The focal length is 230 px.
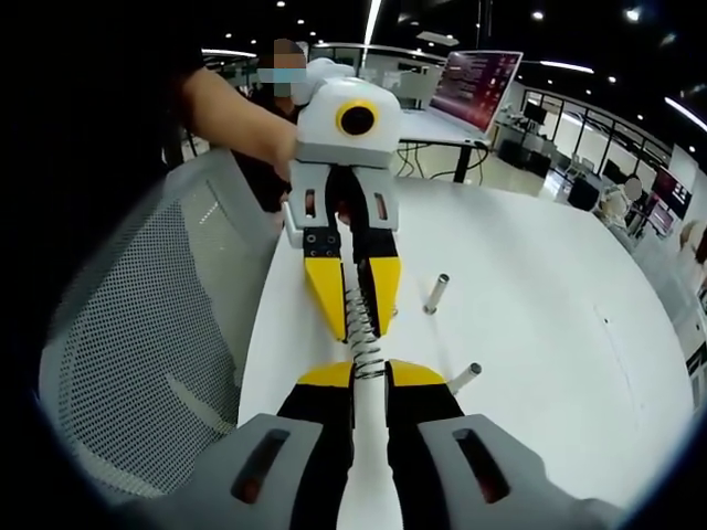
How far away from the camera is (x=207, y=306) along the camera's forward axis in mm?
210

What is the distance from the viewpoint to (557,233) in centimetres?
46.1

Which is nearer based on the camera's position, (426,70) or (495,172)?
(495,172)

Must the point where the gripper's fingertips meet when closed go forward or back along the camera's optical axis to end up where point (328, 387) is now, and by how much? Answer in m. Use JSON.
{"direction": "back", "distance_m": 0.043}

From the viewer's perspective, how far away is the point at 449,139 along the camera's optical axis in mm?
407

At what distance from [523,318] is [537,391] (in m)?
0.110

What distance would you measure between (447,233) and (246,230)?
13.09 inches

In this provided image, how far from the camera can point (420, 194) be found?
510 millimetres

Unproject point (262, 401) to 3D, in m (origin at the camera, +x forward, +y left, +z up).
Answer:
(0.178, 0.095, -0.134)

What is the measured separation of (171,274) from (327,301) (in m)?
0.172

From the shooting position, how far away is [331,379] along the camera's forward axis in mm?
89

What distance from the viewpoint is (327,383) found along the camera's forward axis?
0.279ft

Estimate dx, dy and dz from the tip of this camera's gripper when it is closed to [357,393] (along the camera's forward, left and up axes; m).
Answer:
(0.071, 0.010, -0.064)

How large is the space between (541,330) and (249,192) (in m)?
0.473

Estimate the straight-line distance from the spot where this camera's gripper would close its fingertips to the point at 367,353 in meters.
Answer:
0.009

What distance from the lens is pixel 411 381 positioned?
0.086m

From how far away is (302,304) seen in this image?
27.0 centimetres

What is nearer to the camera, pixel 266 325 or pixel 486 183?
pixel 266 325

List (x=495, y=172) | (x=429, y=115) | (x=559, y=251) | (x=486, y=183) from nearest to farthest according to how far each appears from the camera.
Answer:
(x=559, y=251)
(x=429, y=115)
(x=486, y=183)
(x=495, y=172)

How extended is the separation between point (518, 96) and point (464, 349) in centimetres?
634.9

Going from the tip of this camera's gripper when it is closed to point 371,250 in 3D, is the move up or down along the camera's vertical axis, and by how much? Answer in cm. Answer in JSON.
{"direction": "up", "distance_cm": 6.8}

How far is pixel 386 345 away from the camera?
238 mm

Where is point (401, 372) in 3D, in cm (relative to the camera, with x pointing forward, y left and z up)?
(9.5, -1.7, -5.0)

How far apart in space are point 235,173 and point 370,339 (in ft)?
0.963

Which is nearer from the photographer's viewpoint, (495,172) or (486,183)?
(486,183)

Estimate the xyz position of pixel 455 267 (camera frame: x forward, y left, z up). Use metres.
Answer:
(0.337, -0.140, -0.011)

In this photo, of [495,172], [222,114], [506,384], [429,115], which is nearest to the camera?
[506,384]
